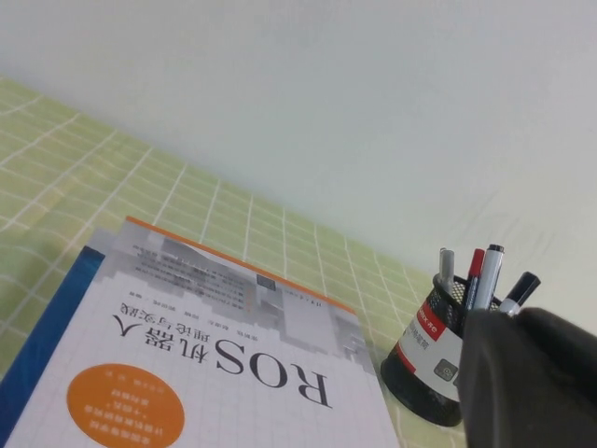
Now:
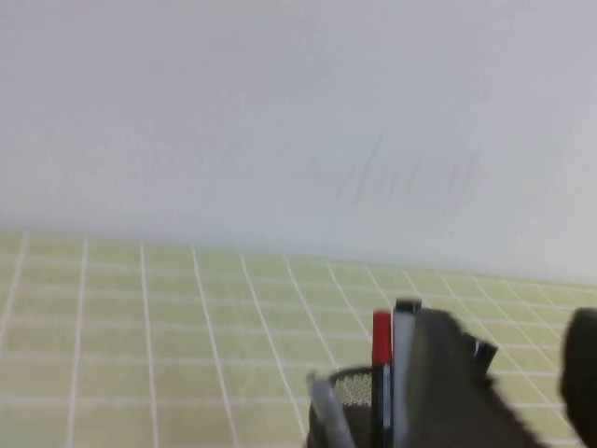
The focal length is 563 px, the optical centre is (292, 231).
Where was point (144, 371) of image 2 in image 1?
[314, 260]
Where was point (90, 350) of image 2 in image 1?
[286, 241]
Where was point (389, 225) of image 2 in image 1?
hidden
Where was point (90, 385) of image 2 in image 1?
[287, 253]
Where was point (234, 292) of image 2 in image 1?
[364, 251]
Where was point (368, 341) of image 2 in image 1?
on the gripper
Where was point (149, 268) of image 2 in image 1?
[315, 220]
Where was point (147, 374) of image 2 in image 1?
[316, 262]
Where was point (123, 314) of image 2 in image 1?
[301, 234]
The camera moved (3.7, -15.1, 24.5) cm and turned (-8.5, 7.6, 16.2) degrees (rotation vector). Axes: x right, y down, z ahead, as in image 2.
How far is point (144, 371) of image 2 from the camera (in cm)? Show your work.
Same point in image 1: (314, 260)
Lens distortion: small
With the camera's turn undone = (314, 260) rotated by (8.5, -7.6, -16.2) degrees = (235, 180)
Shift in y = 180 - 371 = -191 px
Pixels from centre = 180 - 231 = -51 px
Depth = (focal length * move down - pixels from centre * move ahead) / shift = (563 * (-15.1) - (-51) * 24.5) / (-191) = (-8501.3 - (-1249.5)) / (-191) = -7251.8 / (-191) = 38.0 cm
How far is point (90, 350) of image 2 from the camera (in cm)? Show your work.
Same point in image 1: (286, 241)
Lens distortion: small
With the camera's turn undone = (286, 241) rotated by (8.5, -7.6, -16.2) degrees = (202, 170)
Shift in y = 170 - 350 = -180 px
Pixels from centre = 170 - 231 = -61 px
Depth = (focal length * move down - pixels from centre * move ahead) / shift = (563 * (-15.1) - (-61) * 24.5) / (-180) = (-8501.3 - (-1494.5)) / (-180) = -7006.8 / (-180) = 38.9 cm
